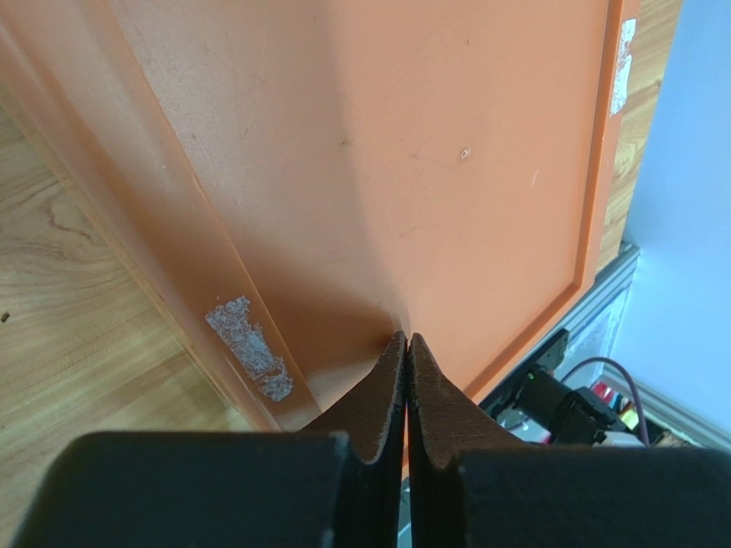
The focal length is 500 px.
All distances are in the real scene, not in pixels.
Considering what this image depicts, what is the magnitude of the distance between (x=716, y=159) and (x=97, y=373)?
2.251ft

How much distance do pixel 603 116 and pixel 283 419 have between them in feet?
0.48

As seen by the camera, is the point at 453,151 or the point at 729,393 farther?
the point at 729,393

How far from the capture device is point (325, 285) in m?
0.12

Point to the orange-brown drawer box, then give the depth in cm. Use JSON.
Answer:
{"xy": [396, 148], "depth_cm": 11.5}

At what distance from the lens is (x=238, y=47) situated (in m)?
0.08

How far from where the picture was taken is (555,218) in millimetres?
185

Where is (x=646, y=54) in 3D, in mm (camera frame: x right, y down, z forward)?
(288, -225, 481)

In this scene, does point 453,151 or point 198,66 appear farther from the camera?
point 453,151

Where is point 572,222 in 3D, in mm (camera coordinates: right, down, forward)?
(86, -21, 198)

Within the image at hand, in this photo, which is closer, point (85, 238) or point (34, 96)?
point (34, 96)

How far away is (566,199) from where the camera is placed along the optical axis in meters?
0.18

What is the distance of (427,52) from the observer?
108 mm

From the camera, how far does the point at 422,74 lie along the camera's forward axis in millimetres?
110

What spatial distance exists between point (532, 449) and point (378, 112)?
0.290 feet

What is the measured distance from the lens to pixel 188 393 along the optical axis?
11.71 inches

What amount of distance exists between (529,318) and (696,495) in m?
0.19

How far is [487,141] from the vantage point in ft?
0.45
